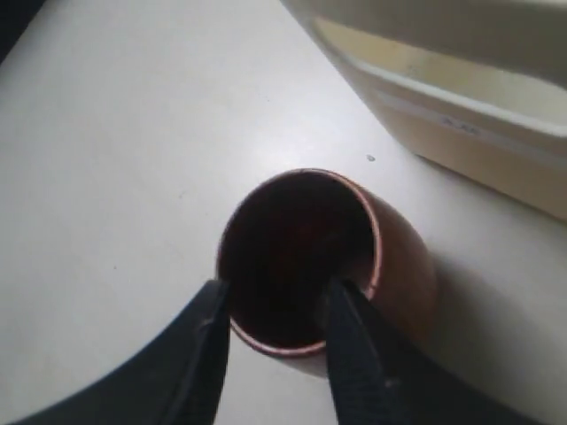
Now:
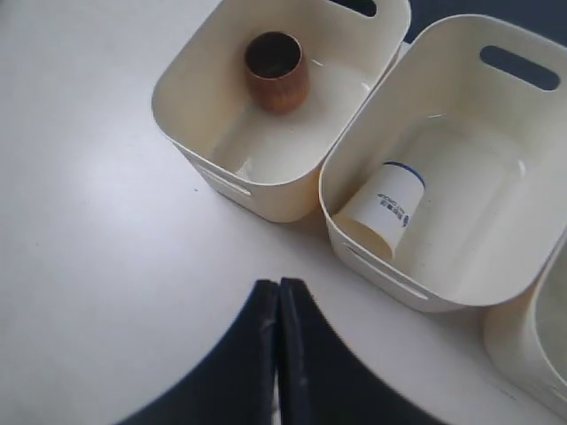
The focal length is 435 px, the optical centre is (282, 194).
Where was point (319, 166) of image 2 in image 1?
out of view
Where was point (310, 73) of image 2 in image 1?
out of view
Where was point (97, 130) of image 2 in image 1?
[201, 72]
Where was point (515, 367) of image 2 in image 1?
out of view
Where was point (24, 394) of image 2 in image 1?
out of view
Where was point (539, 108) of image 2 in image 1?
out of view
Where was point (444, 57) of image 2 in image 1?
out of view
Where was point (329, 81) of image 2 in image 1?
out of view
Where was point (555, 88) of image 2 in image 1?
out of view
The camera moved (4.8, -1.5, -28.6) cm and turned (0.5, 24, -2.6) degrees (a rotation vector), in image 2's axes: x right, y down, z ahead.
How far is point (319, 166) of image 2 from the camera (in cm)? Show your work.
Match in image 1: out of view, so can't triangulate
Estimated depth ≈ 36.4 cm
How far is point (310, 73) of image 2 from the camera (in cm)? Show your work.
Match in image 1: out of view, so can't triangulate
Estimated depth ≈ 56.1 cm
